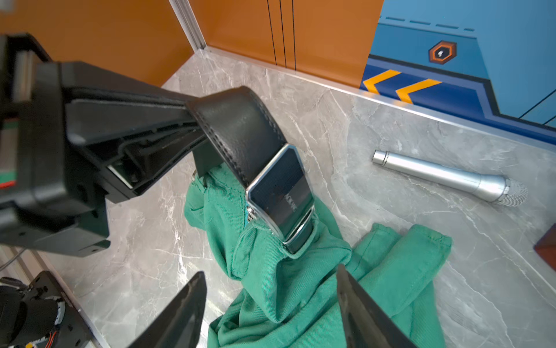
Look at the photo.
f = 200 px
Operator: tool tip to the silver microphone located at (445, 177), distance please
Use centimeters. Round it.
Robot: 42 centimeters.
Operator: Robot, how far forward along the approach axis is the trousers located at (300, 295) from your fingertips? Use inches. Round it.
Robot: 4 inches.
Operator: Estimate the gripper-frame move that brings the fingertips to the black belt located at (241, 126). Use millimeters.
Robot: 19 millimeters left, 58 millimeters up and 49 millimeters forward.
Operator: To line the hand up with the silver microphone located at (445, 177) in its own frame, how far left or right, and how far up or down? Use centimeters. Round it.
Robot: 32 centimeters right and 9 centimeters down.
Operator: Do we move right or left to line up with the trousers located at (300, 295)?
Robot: Right.
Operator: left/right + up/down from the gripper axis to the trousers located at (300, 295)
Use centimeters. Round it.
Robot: 4 centimeters right and 17 centimeters down.
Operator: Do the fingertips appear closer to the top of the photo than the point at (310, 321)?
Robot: Yes.
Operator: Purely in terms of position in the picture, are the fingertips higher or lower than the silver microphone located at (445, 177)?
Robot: Lower.
